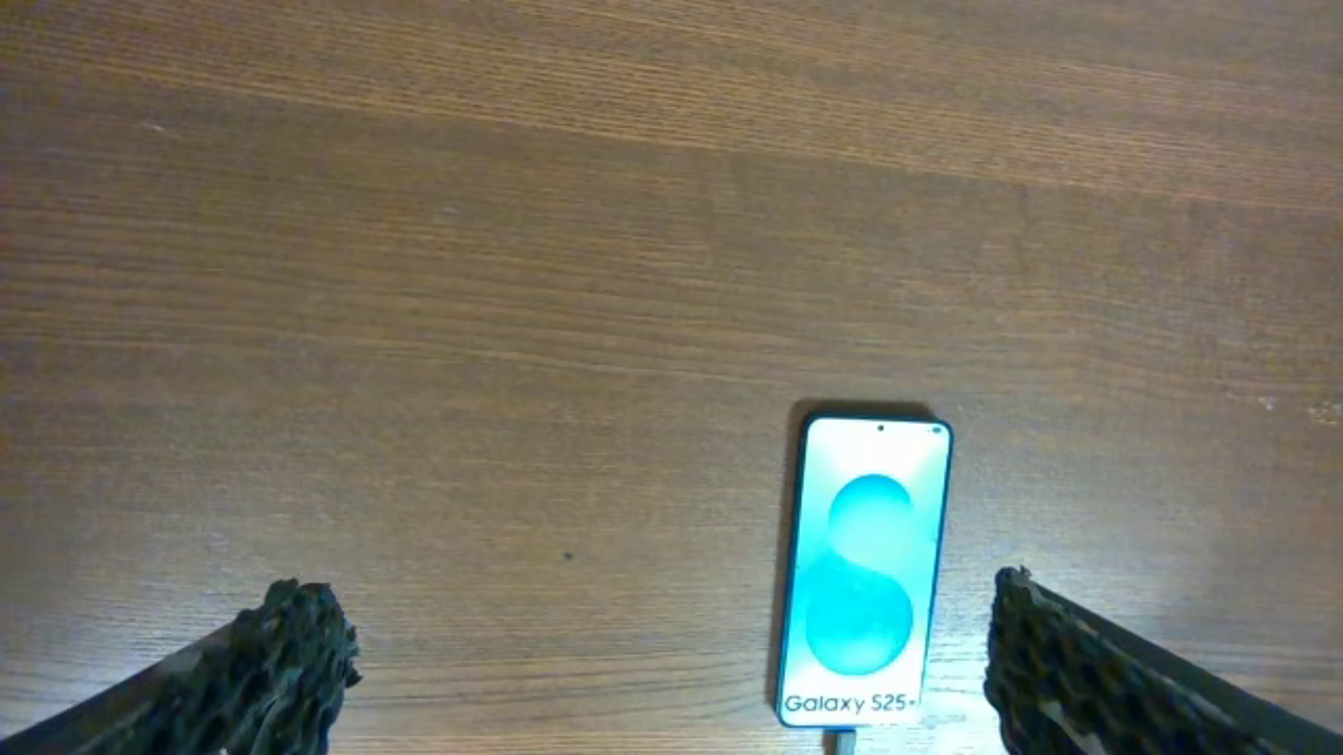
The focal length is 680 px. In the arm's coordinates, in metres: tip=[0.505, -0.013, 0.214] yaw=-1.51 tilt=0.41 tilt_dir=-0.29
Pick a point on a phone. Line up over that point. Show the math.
Phone: pixel (873, 460)
Where the gripper would land: (599, 416)
Gap right in the picture ≈ 0.130 m
Gap up in the picture ≈ -0.021 m
Picture right, in the arm's axes = (cos(yaw), sin(yaw)) = (cos(-1.51), sin(-1.51)) = (0.061, -0.998)
Picture up, in the arm's axes = (-sin(yaw), cos(yaw)) = (0.998, 0.061)
Move = gap right × picture right + gap up × picture up = 0.130 × (0.061, -0.998) + (-0.021) × (0.998, 0.061) = (-0.013, -0.131) m
New position = tip + move = (0.505, -0.013) + (-0.013, -0.131) = (0.492, -0.144) m
Length of the move = √((-0.013)² + (-0.131)²) = 0.132 m
Lined up to begin with (within 0.02 m)? 0.132 ≥ 0.02, so no
